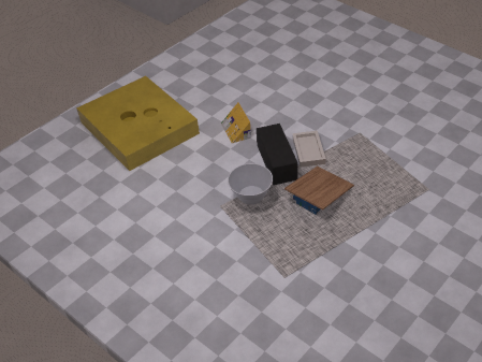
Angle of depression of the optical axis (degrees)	45°
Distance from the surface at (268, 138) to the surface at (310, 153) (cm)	9.3 cm
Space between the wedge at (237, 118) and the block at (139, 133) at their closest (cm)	5.1 cm
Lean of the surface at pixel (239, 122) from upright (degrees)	45°
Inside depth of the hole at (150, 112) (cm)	0.8 cm
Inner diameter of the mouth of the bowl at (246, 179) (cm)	8.0 cm
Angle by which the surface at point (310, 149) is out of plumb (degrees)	90°
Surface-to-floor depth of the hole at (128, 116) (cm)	1.6 cm
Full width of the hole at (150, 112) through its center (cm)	3.0 cm
